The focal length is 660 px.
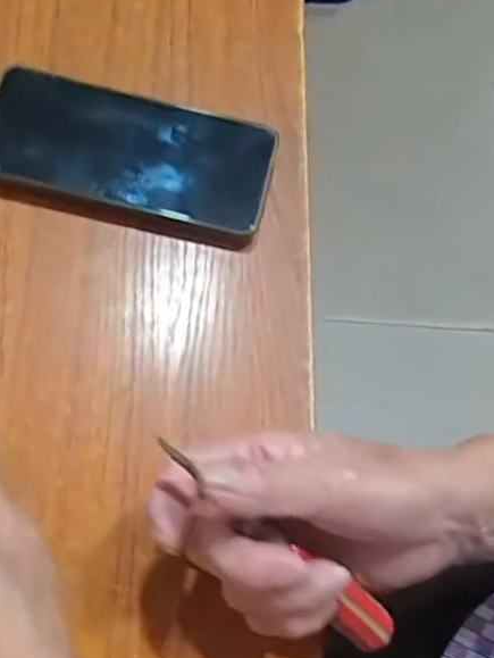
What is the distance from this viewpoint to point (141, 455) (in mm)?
316

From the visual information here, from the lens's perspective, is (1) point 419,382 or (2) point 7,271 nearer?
(2) point 7,271

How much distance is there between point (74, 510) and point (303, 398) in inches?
5.02

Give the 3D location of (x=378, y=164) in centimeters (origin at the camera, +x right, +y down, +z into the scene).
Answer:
(30.8, -38.5, 170.5)

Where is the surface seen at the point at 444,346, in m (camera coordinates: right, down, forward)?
(0.296, 0.030, 1.049)

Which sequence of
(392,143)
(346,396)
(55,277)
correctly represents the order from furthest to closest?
(392,143) > (346,396) > (55,277)

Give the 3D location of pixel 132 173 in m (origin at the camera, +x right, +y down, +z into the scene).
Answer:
(-0.064, -0.085, 0.377)

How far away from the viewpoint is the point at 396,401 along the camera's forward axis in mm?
1041

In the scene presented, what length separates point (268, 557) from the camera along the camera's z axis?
244mm

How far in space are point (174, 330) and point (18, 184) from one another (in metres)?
0.119

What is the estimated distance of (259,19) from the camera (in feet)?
1.500

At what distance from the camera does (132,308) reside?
0.353 m

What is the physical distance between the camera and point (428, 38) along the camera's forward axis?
145.2 centimetres

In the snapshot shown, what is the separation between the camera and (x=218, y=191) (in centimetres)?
38.4

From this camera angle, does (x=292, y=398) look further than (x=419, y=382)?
No

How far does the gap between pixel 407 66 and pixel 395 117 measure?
0.128 m

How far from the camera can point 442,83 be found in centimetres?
154.8

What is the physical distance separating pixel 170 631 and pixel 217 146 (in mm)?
263

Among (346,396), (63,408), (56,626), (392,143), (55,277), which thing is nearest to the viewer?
(56,626)

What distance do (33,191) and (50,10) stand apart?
0.140m

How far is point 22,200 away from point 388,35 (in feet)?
4.086

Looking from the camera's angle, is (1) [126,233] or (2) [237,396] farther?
(1) [126,233]

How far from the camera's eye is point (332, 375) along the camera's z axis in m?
1.042
